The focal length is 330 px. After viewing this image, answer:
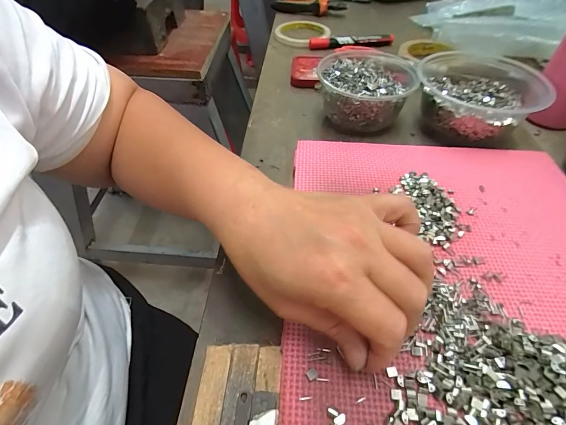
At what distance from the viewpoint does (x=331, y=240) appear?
0.550 feet

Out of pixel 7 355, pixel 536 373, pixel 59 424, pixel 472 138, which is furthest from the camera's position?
pixel 472 138

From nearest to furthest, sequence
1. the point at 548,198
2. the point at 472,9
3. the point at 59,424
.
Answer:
the point at 59,424, the point at 548,198, the point at 472,9

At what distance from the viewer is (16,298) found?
0.174 metres

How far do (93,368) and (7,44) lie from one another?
9.19 inches

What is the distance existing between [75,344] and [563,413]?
0.335 metres

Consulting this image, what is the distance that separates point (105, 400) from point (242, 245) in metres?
0.186

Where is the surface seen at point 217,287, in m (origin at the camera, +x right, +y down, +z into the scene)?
(-0.052, 0.060, 0.261)

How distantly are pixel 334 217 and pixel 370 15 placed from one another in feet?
2.182

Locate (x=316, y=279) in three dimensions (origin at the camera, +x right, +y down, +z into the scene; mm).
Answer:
(16, 32, 160)

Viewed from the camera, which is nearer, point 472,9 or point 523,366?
point 523,366

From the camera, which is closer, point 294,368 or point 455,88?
point 294,368

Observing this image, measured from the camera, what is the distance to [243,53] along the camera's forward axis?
189.6cm

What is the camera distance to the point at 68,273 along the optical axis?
0.688 feet

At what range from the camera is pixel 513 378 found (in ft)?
0.639

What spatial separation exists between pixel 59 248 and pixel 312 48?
49.5 cm

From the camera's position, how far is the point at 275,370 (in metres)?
0.220

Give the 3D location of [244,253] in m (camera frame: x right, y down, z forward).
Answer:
(-0.021, 0.023, 0.185)

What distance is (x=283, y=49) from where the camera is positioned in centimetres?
56.5

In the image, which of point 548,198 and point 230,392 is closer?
point 230,392

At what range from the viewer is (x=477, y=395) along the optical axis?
0.194 meters

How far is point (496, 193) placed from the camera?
0.310 m

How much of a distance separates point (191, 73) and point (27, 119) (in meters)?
0.428
